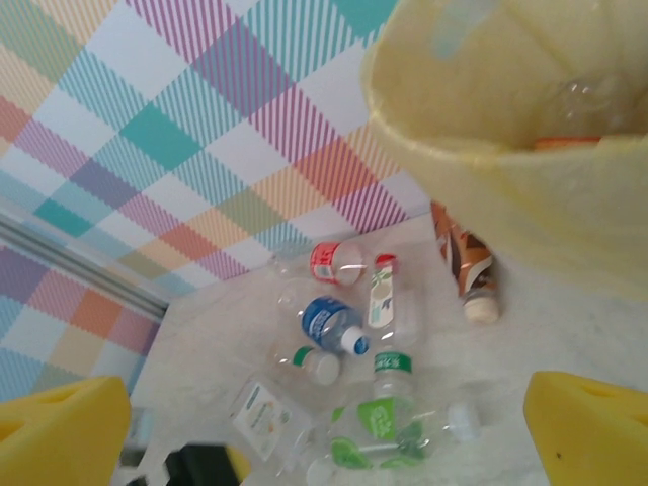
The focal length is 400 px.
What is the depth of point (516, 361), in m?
0.379
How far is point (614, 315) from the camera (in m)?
0.348
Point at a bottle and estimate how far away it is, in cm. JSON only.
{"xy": [331, 323], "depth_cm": 48.6}
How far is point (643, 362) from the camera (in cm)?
31.7
